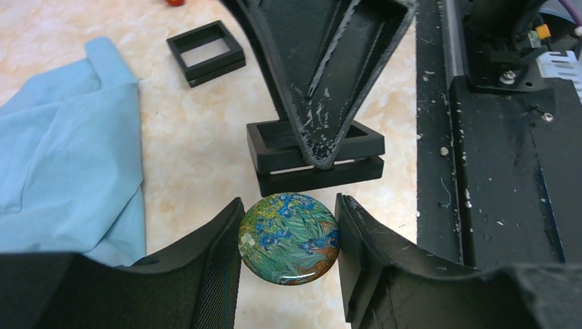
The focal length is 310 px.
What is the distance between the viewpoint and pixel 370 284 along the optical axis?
0.082 metres

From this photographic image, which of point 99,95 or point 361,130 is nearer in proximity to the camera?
point 361,130

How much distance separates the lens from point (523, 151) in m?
0.265

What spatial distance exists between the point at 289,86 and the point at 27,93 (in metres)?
0.343

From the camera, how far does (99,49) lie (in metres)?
0.351

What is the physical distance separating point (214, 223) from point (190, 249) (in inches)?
0.96

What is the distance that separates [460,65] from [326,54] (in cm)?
26.9

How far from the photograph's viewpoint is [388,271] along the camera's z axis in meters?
0.068

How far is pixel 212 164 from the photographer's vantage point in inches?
11.09

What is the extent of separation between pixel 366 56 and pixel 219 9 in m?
0.345

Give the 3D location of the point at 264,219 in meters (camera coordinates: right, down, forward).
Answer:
(-0.011, 0.023, 0.129)

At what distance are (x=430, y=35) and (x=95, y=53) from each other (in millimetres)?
395

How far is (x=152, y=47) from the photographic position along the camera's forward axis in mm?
376

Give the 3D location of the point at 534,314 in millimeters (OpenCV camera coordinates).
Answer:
(26, 16, 32)

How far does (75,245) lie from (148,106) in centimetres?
15.6

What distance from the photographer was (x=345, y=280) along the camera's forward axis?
0.391 ft

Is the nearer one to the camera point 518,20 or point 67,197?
point 67,197

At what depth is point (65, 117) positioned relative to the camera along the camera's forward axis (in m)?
0.269

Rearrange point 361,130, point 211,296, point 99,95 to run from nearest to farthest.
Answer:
point 211,296 → point 361,130 → point 99,95

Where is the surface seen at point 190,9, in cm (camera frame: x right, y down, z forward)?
(-13.7, -21.0, 41.3)

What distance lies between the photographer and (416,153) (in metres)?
0.290

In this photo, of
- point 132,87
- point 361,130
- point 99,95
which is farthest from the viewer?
point 132,87

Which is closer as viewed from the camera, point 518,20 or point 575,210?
point 575,210
